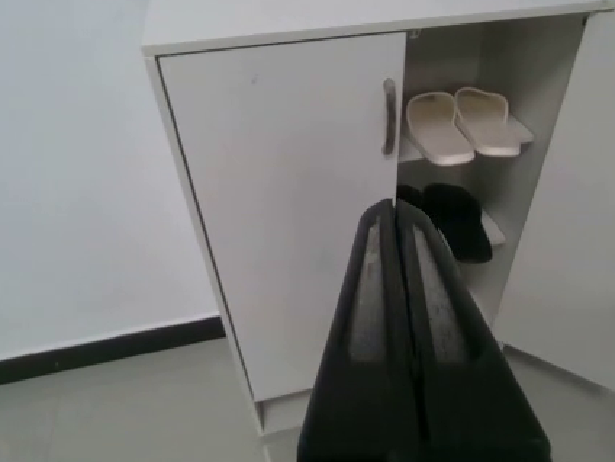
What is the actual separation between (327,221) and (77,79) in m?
0.389

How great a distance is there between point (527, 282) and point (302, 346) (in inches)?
14.09

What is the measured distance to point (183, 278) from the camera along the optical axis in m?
0.925

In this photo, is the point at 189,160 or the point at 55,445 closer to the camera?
the point at 189,160

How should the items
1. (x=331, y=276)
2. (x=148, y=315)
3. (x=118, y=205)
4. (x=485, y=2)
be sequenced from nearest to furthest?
(x=485, y=2) → (x=331, y=276) → (x=118, y=205) → (x=148, y=315)

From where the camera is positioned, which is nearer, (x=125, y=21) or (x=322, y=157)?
(x=322, y=157)

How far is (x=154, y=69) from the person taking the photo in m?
0.402

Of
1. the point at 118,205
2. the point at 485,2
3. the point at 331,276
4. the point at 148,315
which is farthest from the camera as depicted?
the point at 148,315

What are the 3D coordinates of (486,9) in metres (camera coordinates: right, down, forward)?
(0.167, -0.207, 0.431)

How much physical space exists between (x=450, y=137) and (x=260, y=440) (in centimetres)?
63.4

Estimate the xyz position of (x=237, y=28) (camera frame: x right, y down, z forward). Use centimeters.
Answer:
(-5.8, -17.0, 41.0)

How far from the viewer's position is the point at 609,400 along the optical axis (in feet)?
2.875

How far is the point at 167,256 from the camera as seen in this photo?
883 millimetres

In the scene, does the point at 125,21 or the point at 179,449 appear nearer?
the point at 125,21

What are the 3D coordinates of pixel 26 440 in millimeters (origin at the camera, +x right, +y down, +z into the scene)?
(-511, 385, 916)

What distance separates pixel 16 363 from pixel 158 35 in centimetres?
83.0

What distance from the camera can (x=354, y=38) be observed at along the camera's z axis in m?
0.424

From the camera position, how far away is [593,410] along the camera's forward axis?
86.7 centimetres

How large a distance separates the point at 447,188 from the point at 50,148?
620mm

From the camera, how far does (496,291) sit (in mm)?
785

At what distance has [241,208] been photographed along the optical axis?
1.684ft

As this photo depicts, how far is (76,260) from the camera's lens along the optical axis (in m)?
0.850

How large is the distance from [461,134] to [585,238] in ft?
0.724
